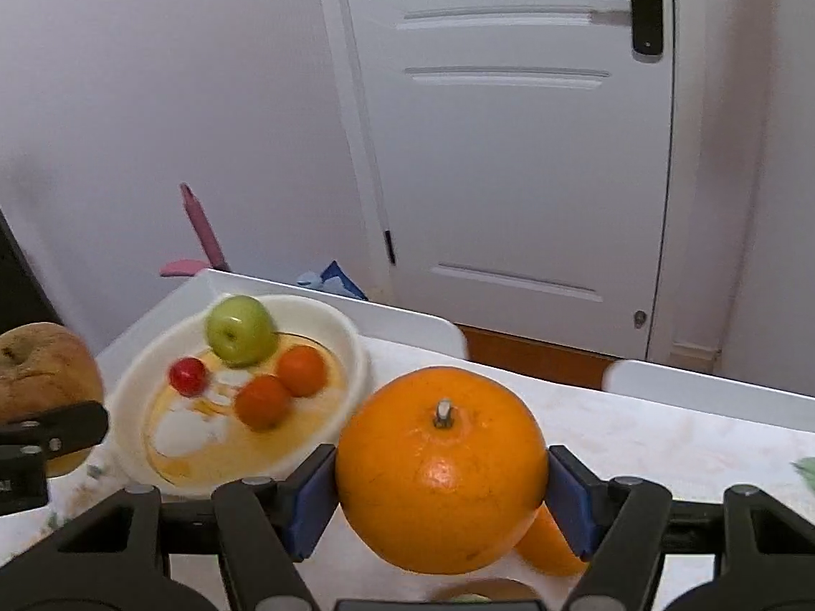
Suppose the robot picks up the large orange seen at (440, 462), then the green apple seen at (237, 329). Which way does its hand move between the picks, right or left?
A: right
B: left
Answer: B
Which way would a fan aimed from the green apple seen at (237, 329) at the large orange seen at (440, 462) push the air, right or left as seen by the camera?
A: right
B: left
Answer: A
Suppose the image is rotated 180 degrees. Which of the large orange seen at (440, 462) or the green apple seen at (237, 329) would end up nearer the bottom edge?
A: the green apple
B: the large orange
Answer: A
In a y-up frame laid over the photo, is the y component of the offset vector from the green apple seen at (237, 329) toward the large orange seen at (440, 462) positive or negative?
A: positive
B: negative
Answer: B
